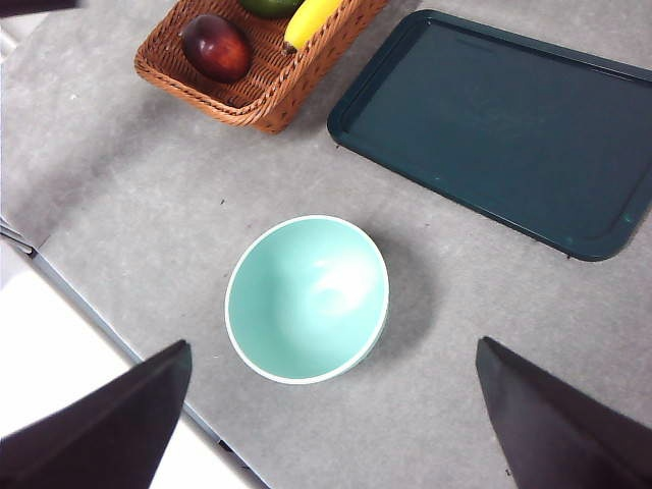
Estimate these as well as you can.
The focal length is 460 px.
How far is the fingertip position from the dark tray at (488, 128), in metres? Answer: 0.315 metres
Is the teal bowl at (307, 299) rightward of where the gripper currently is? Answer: Nope
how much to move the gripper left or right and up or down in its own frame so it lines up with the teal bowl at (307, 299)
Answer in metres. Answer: 0.022 metres left / 0.106 metres down
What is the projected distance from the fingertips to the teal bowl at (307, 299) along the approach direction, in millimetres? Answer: 228 millimetres
